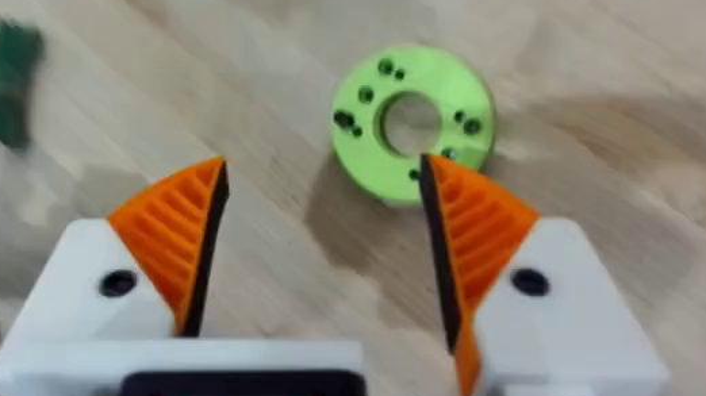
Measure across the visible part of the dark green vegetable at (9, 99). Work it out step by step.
Real size ≈ 9.7 cm
Edge pixels: (6, 146), (16, 22)
Apparent size = √((16 - 6)² + (146 - 22)²) = 124 px
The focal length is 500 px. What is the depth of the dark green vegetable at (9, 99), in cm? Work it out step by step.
Distance = focal length · real size / apparent size = 500 · 9.7 / 124 = 39.1 cm
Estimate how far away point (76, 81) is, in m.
0.381
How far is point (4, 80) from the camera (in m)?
0.379
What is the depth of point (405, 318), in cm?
29.5
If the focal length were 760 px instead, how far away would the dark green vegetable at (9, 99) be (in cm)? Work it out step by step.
Distance = focal length · real size / apparent size = 760 · 9.7 / 124 = 59.5 cm
